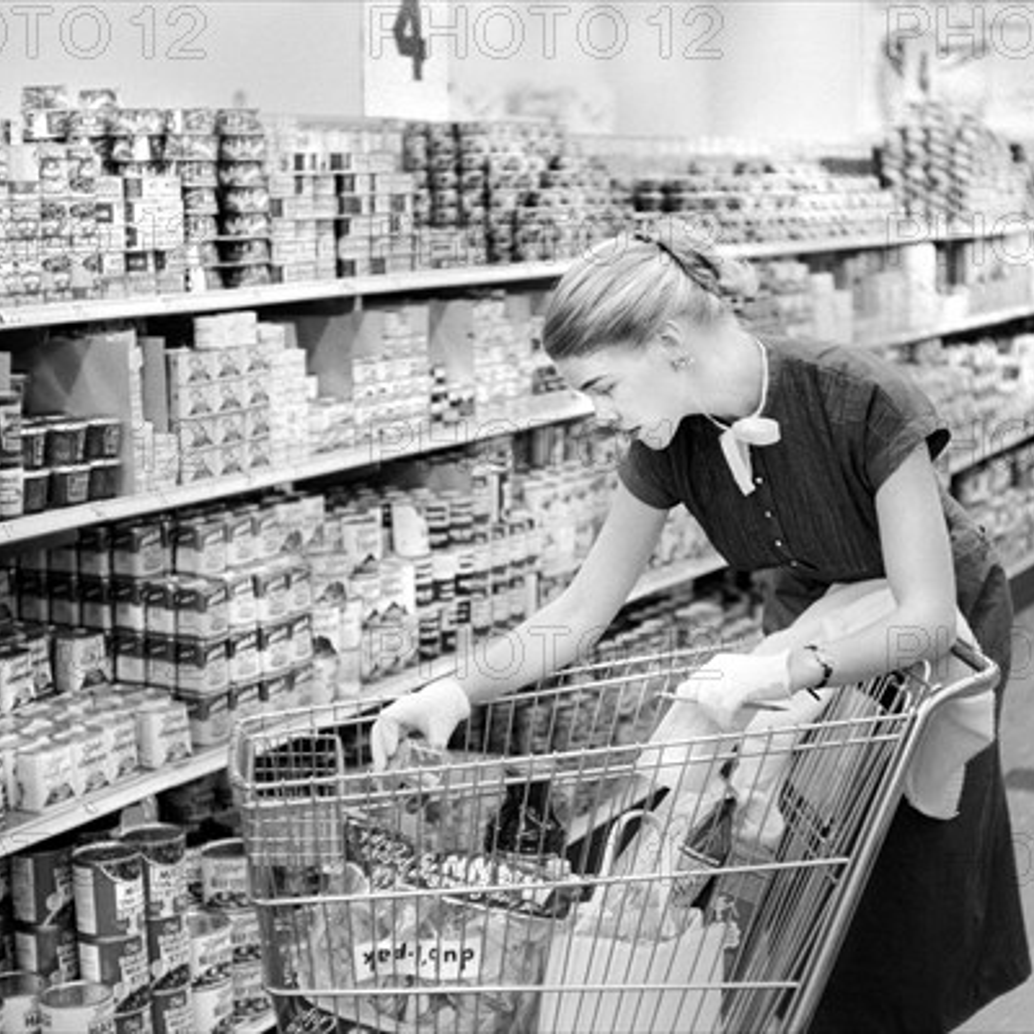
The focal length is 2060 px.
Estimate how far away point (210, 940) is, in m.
4.023
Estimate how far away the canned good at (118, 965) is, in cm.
380.7
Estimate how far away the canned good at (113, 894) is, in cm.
380.1
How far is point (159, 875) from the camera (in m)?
3.881
